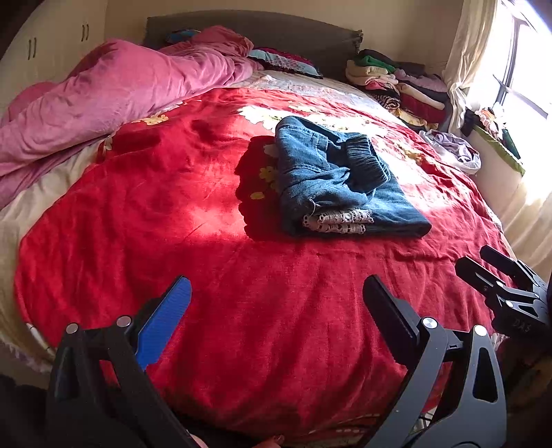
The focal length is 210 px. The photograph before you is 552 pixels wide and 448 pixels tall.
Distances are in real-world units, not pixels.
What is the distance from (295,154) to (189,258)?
150 mm

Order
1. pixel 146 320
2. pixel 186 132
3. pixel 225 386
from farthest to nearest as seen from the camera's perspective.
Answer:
pixel 186 132, pixel 225 386, pixel 146 320

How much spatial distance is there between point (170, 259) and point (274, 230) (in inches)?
3.83

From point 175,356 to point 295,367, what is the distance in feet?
0.28

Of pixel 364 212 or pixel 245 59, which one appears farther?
pixel 245 59

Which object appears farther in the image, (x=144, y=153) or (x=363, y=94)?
(x=363, y=94)

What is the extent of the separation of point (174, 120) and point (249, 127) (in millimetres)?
126

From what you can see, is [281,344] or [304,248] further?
[304,248]

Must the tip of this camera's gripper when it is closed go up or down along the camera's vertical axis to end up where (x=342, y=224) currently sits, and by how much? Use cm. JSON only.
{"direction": "up", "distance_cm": 3.1}

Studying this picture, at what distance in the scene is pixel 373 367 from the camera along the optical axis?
4.95 inches

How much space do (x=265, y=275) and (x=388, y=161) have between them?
0.35 meters

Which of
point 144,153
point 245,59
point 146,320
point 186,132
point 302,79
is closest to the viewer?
point 146,320

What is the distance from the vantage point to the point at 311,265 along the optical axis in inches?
7.06

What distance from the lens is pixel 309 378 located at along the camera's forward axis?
11.9 cm

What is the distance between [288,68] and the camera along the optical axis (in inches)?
51.98

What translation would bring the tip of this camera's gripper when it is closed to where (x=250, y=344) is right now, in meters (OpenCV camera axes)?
(-0.017, 0.052, 0.000)

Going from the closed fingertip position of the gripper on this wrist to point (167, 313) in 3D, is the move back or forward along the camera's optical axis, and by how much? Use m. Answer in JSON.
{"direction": "back", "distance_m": 0.049}

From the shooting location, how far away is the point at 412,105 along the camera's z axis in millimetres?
1314

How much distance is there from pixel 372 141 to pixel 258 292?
41.2 centimetres

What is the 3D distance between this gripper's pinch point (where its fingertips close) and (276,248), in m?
0.06

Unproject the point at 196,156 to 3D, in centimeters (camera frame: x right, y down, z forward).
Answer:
(-11.0, -8.9, 27.2)

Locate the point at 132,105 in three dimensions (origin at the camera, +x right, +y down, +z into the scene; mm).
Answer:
(-293, -236, 316)

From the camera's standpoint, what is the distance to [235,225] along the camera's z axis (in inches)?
7.70

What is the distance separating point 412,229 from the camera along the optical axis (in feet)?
0.71

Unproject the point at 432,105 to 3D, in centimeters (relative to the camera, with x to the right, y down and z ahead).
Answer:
(134.7, -98.9, 125.5)

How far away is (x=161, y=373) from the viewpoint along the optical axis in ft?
0.34

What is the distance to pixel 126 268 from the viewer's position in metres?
0.15
